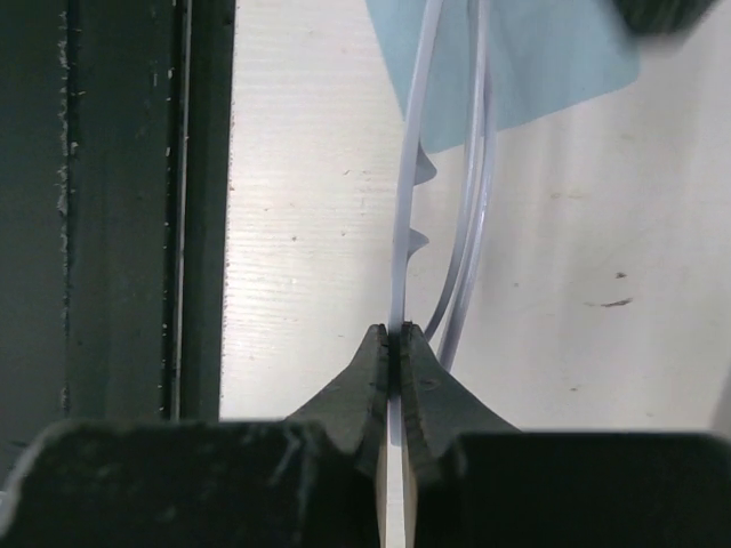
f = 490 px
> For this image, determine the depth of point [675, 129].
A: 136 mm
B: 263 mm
B
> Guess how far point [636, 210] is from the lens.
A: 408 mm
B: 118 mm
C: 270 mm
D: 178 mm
C
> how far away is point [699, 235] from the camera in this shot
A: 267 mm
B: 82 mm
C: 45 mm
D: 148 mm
A
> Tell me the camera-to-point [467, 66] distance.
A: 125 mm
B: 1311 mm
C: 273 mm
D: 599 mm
C
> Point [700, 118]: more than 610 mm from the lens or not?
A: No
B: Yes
A
